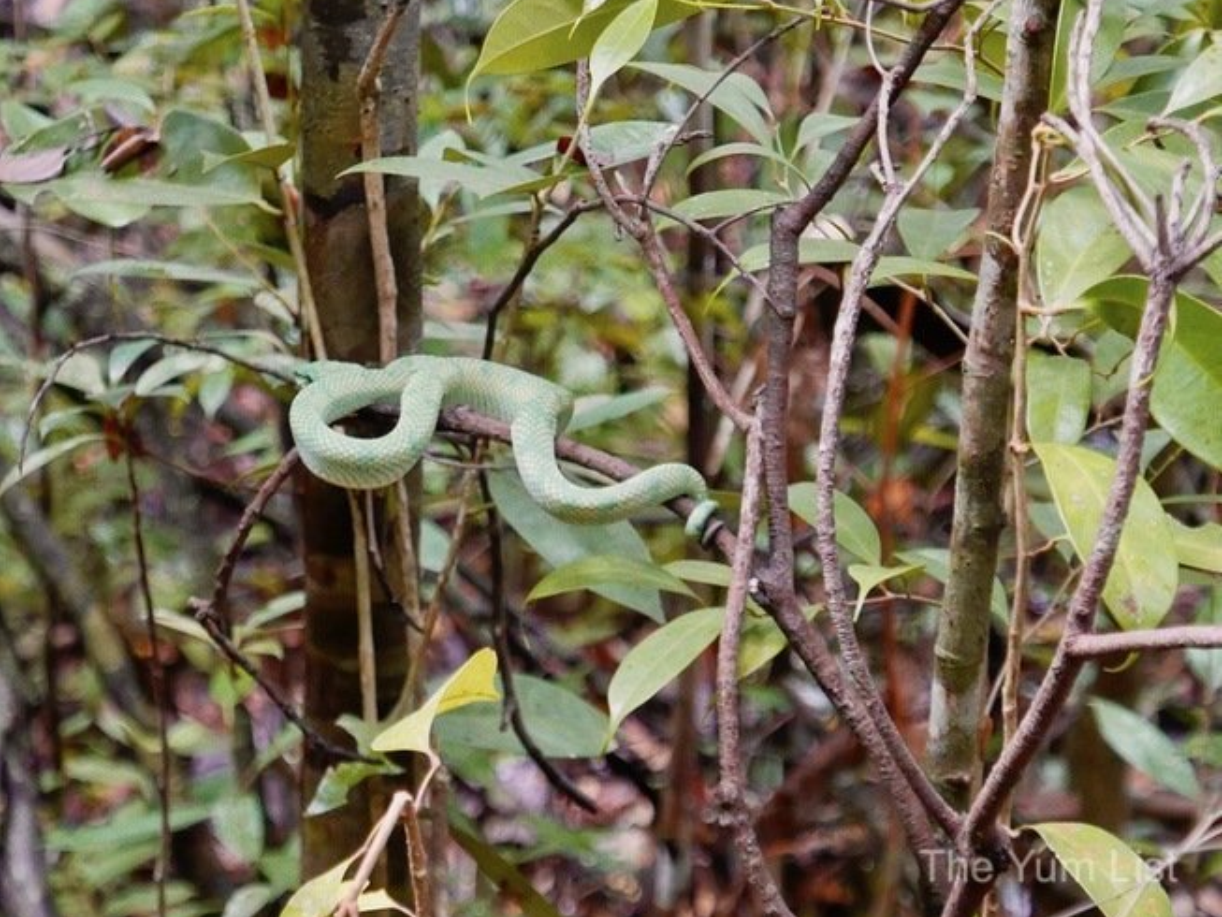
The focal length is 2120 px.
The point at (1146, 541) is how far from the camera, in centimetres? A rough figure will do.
76
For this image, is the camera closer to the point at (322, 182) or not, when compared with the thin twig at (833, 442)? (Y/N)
N
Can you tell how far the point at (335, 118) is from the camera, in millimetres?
991
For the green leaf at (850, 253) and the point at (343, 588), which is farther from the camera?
point at (343, 588)
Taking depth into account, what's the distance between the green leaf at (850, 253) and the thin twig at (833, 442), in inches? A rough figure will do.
5
